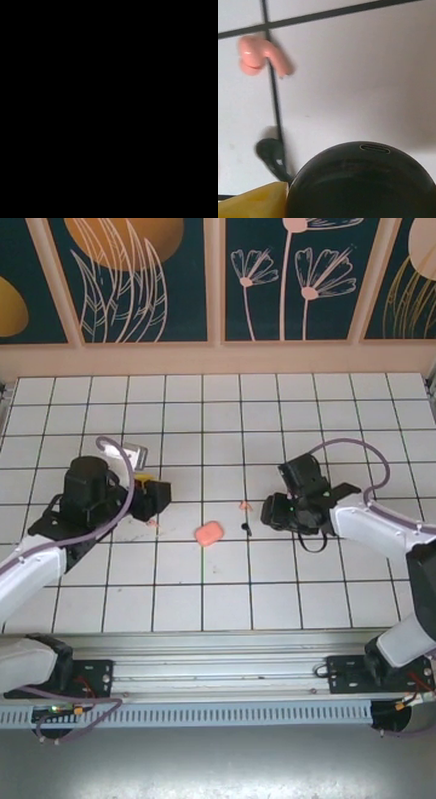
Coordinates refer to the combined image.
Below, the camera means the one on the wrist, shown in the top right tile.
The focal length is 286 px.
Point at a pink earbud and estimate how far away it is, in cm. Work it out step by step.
Location: (260, 55)
Edges: (238, 54), (287, 56)
Span in the image = sqrt((287 - 238)**2 + (56 - 54)**2) = 49 px
Real span ~ 2.6 cm
Depth = focal length * real span / span in the image = 286 * 2.6 / 49 = 15.2 cm
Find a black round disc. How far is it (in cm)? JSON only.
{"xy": [364, 205], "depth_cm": 7.4}
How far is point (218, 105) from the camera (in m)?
0.17
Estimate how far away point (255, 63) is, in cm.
15.4
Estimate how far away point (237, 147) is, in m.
0.17
